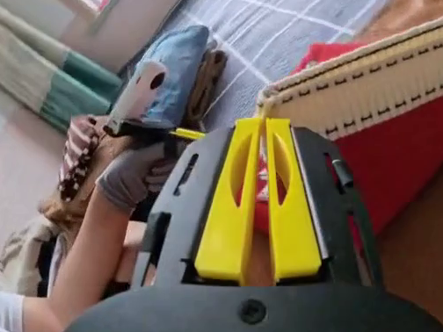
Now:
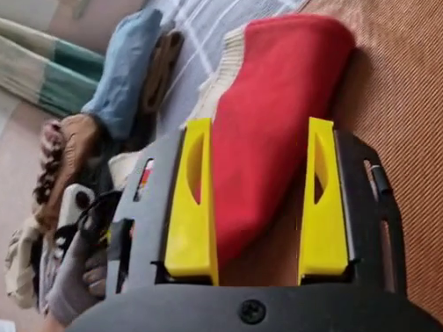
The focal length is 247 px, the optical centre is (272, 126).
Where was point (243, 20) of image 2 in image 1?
[300, 42]
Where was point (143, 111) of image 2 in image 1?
[188, 118]
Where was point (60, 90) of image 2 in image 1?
[64, 102]
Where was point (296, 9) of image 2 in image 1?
[354, 35]
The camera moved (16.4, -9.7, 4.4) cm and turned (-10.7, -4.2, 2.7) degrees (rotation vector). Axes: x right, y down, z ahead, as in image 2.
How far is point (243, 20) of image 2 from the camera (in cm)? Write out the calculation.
In image 1: (300, 42)
Lens distortion: too large to triangulate
Depth by eye ≈ 51.3 cm
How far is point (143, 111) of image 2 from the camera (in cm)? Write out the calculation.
In image 1: (188, 118)
Lens distortion: too large to triangulate
Depth by eye ≈ 64.3 cm
